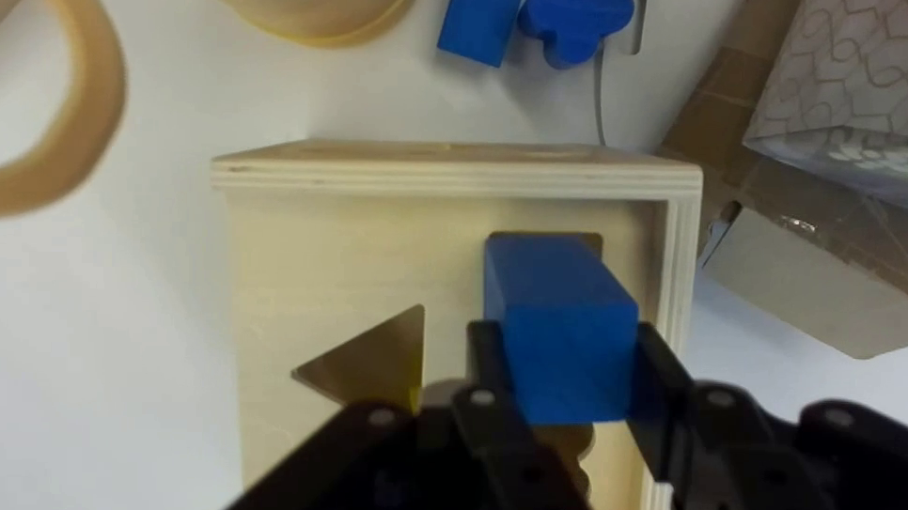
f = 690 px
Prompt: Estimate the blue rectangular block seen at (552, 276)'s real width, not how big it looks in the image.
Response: Just about 3.0 cm.

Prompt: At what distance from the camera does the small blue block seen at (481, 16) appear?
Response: 29.8 cm from the camera.

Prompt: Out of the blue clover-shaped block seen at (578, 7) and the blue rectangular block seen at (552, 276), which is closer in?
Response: The blue rectangular block sits closer.

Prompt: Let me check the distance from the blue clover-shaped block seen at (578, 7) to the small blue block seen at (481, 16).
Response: That's roughly 4.3 cm.

